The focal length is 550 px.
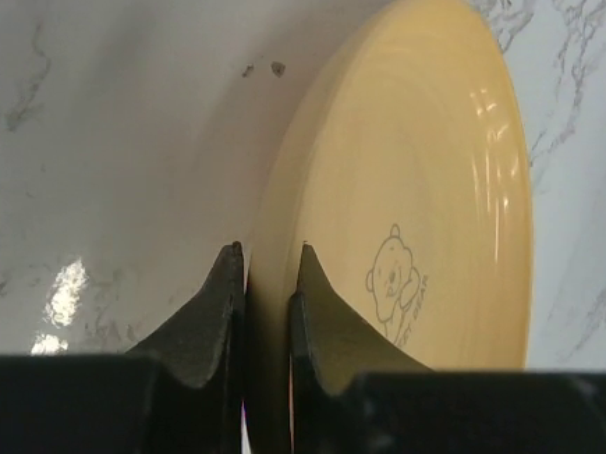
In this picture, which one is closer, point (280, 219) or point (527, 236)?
point (280, 219)

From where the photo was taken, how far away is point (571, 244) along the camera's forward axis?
331 mm

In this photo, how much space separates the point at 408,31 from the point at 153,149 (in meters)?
0.09

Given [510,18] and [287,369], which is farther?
[510,18]

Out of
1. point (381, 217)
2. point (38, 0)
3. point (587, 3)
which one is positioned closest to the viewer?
point (38, 0)

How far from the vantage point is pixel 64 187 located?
0.15m

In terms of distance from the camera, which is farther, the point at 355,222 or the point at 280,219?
the point at 355,222

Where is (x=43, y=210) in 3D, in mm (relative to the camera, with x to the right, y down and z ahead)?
(-73, -5, 150)

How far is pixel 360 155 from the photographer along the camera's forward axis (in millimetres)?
182

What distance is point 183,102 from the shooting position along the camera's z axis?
0.16 meters

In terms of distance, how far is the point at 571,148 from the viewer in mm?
301

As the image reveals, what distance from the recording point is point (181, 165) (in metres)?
0.17

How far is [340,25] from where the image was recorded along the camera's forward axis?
190 millimetres

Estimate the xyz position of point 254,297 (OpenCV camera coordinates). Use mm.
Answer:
(-10, 15, 115)

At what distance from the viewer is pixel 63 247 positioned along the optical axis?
6.16 inches

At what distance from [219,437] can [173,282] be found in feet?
0.36

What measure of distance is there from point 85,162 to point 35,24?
39 mm

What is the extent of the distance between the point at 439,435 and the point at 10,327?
15.4 cm

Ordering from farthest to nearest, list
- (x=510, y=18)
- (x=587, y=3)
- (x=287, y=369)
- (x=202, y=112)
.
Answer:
(x=587, y=3), (x=510, y=18), (x=202, y=112), (x=287, y=369)

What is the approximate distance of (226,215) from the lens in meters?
0.18

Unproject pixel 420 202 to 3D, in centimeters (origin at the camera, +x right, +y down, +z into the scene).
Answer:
(4.5, -1.0, 21.1)

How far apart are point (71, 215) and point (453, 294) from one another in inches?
6.32
